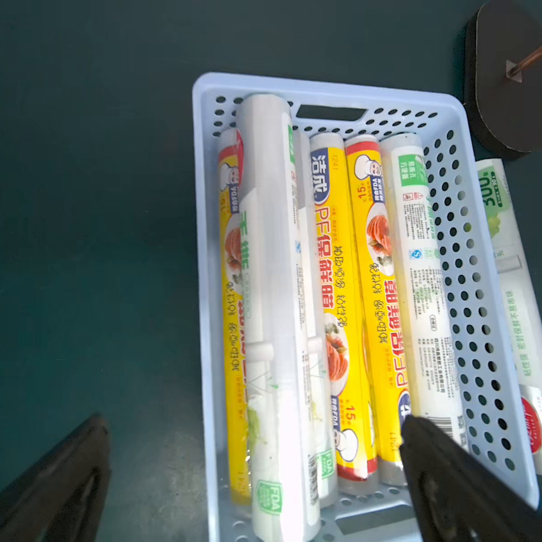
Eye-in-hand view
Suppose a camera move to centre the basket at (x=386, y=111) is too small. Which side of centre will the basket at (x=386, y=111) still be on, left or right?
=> right
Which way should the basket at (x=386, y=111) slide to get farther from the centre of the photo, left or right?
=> right
